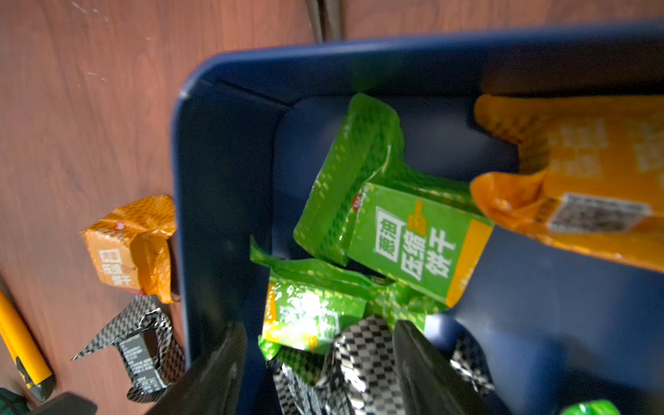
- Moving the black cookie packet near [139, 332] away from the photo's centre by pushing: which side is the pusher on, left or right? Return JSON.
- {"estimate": "right"}
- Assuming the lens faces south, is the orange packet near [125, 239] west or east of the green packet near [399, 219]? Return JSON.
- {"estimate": "east"}
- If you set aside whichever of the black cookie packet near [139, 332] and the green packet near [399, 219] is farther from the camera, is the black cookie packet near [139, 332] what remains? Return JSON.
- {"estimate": "no"}
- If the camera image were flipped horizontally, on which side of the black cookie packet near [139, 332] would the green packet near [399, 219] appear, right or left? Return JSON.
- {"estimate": "left"}
